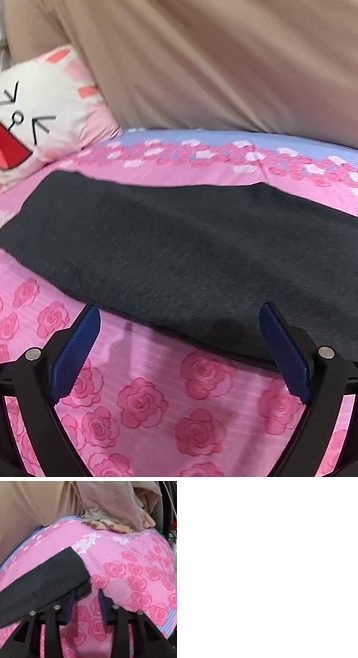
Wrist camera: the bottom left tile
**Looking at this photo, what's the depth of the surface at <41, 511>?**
0.319 metres.

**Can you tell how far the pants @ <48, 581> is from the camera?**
0.157 metres.

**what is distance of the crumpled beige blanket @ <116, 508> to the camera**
0.235 metres.

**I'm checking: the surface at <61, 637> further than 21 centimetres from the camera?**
No.

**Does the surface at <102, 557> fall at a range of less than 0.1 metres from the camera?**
No.

